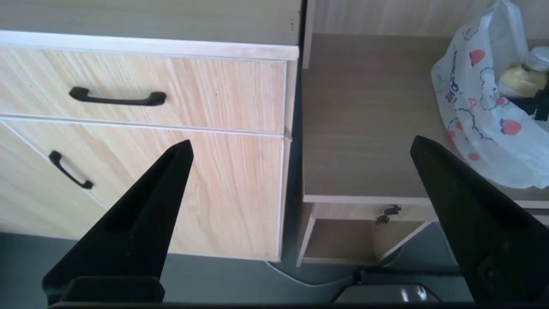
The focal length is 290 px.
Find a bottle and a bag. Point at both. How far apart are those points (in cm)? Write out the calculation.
Bottle: at (523, 80), depth ≈ 45.0 cm
Bag: at (500, 140), depth ≈ 45.9 cm
Gap across the image ≈ 9.9 cm
Depth gap = 45.9 − 45.0 = 0.9 cm
Straight-line distance = √(gap across the image² + depth gap²) = √(9.9² + 0.9²) = 9.9 cm
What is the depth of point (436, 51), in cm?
71.1
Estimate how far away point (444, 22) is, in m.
0.710
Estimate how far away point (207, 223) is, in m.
0.754
